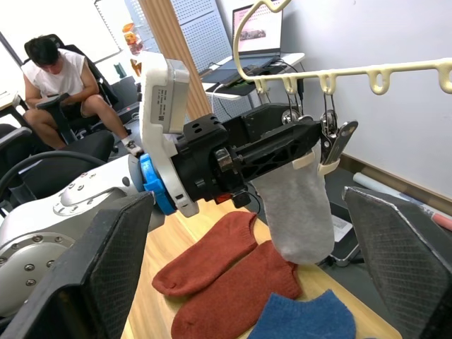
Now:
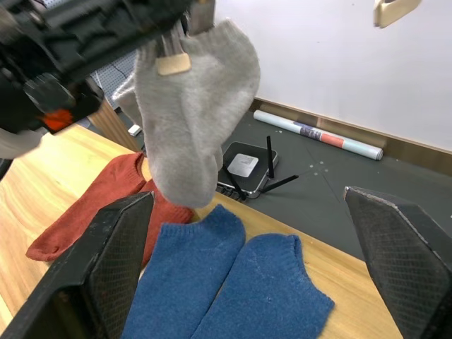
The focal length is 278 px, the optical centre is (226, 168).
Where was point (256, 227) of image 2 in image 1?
[367, 327]
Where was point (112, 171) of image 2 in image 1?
[227, 225]
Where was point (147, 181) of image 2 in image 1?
[259, 244]
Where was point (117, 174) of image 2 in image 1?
[231, 229]
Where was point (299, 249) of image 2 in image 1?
out of view
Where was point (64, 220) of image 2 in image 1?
[182, 260]
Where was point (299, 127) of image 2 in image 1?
[407, 200]
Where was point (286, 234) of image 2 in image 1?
out of view
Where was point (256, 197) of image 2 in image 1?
[345, 266]
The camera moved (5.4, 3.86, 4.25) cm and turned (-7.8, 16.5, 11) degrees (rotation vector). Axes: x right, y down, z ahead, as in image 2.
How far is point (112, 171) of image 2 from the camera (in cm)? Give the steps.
In image 1: (227, 225)
Lens distortion: small
Without the rotation = (227, 225) rotated by (7.8, -16.5, -11) degrees = (154, 194)
Disparity in x = 154 - 112 = 42 px
Pixels from centre = 154 - 226 = -72 px
Depth = (focal length × move right - pixels from centre × move ahead) / disparity = (278 × 5.4 - (-72) × 4.25) / 42 = (1501.2 - (-306)) / 42 = 1807.2 / 42 = 43.0 cm
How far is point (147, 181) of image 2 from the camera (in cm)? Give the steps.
In image 1: (259, 244)
Lens distortion: small
Without the rotation = (259, 244) rotated by (7.8, -16.5, -11) degrees = (189, 205)
Disparity in x = 189 - 147 = 42 px
Pixels from centre = 189 - 226 = -37 px
Depth = (focal length × move right - pixels from centre × move ahead) / disparity = (278 × 5.4 - (-37) × 4.25) / 42 = (1501.2 - (-157.25)) / 42 = 1658.45 / 42 = 39.5 cm
